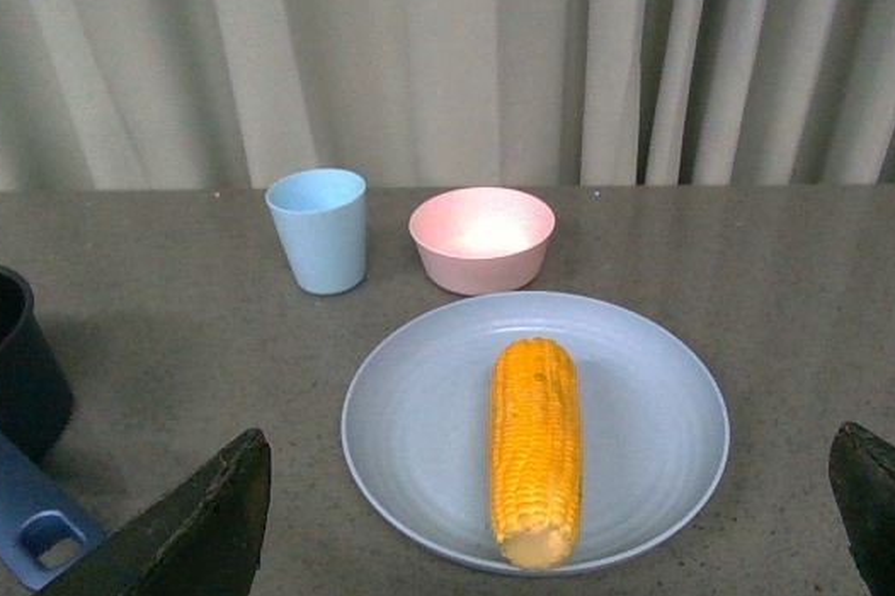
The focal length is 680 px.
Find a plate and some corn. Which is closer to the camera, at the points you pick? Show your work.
Plate: at (414, 421), depth ≈ 42.2 cm
Corn: at (535, 416), depth ≈ 35.0 cm
Depths: 35.0 < 42.2
Closer to the camera: corn
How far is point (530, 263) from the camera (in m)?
0.540
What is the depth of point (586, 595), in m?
0.332
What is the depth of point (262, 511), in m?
0.096
